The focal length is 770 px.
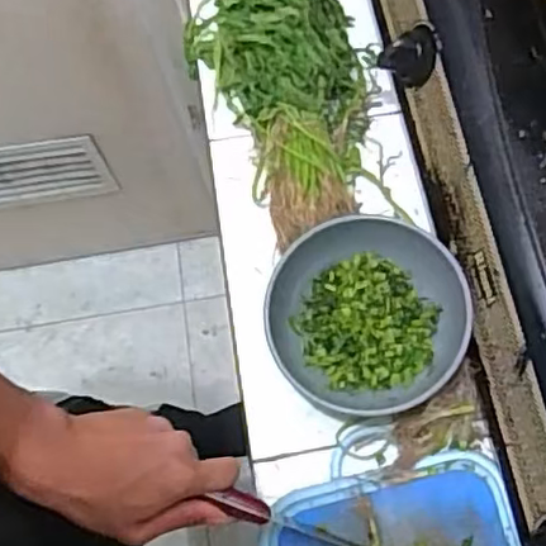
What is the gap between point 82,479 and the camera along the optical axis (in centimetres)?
50.1

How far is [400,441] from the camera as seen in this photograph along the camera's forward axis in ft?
1.98

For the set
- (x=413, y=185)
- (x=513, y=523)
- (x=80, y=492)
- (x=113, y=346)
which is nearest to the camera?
(x=80, y=492)

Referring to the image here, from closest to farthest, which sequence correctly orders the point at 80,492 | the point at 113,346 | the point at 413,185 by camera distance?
the point at 80,492, the point at 413,185, the point at 113,346

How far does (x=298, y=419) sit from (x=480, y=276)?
195 millimetres

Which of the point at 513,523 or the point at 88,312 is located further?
the point at 88,312

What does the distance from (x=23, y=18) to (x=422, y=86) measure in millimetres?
510

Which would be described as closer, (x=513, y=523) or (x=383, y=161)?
(x=513, y=523)

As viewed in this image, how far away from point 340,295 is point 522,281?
15.4cm

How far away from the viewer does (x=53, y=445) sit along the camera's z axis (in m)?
0.49

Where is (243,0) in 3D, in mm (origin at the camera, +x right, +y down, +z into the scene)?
(-23, -234, 671)

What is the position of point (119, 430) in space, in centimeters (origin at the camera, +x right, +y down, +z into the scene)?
(-9.9, 10.4, 53.0)

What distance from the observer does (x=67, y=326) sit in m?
1.50

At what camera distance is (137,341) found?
1.49 metres

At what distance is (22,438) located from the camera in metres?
0.48

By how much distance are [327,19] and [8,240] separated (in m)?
0.91

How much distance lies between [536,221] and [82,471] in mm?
357

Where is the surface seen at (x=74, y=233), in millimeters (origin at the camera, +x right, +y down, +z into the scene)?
(-353, -71, 1461)

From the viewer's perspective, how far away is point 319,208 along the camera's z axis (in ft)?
2.08

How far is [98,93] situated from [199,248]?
495 mm

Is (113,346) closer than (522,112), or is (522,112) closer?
(522,112)

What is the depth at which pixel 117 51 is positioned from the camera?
3.223ft

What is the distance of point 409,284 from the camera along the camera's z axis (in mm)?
639
